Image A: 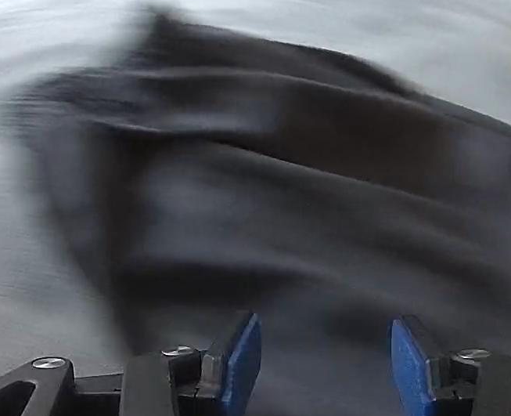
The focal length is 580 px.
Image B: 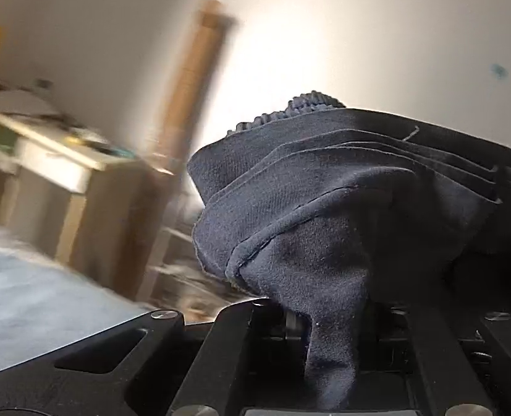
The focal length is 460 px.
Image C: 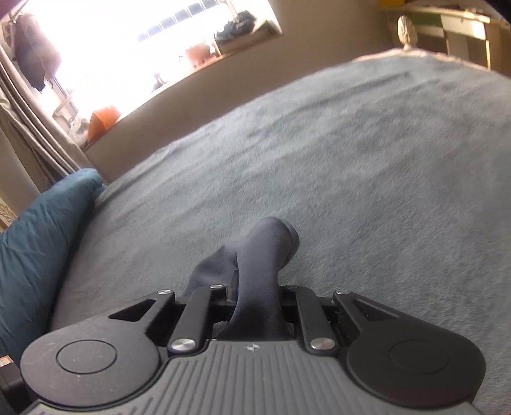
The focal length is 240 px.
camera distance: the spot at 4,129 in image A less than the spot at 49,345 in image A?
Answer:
Nope.
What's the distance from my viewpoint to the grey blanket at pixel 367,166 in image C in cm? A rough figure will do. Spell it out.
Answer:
Twenty-nine centimetres.
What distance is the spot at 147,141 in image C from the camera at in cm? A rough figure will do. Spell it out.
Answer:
One hundred twenty-four centimetres.
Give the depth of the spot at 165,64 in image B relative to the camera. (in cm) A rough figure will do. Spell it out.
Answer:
One hundred seventy-nine centimetres.
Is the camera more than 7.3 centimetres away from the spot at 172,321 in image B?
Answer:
Yep.
